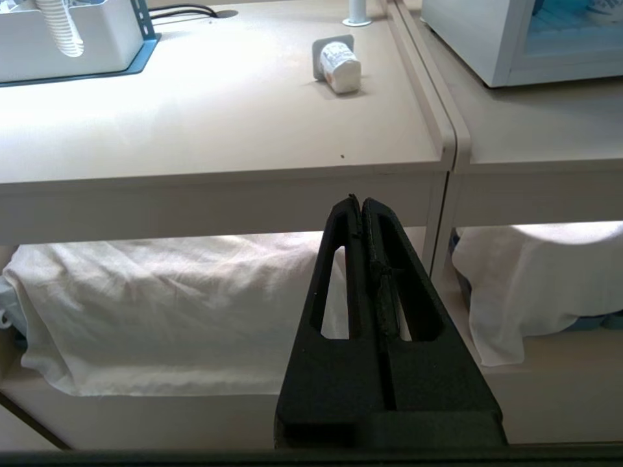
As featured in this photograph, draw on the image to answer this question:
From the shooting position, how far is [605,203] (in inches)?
19.40

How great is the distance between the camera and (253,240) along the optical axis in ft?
2.678

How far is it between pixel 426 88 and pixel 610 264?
1.593 ft

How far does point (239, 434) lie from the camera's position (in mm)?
982

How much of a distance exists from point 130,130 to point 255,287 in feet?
1.142

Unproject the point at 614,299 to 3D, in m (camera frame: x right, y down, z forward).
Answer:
(0.561, 0.122, 0.763)

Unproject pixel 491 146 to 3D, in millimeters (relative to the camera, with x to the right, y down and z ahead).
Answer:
(203, -99, 473)

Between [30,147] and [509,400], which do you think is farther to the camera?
[509,400]

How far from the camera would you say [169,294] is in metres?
0.802

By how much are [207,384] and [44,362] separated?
0.336 meters

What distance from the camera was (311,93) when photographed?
1.961ft

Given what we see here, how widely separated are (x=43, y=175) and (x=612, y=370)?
3.227 feet

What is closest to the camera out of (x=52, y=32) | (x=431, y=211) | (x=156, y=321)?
(x=431, y=211)

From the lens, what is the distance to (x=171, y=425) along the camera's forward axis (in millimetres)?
958

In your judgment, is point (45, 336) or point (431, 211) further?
point (45, 336)

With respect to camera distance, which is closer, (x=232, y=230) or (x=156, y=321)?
(x=232, y=230)

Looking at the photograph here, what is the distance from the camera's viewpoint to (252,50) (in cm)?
73.8

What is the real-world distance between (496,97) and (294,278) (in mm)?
433

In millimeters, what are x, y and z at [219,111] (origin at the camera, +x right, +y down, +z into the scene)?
(-125, -163, 575)

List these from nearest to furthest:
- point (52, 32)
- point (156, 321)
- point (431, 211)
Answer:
point (431, 211) < point (52, 32) < point (156, 321)

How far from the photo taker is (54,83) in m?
0.689

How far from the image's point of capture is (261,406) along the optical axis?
87.7cm

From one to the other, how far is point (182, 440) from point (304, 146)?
2.734 feet
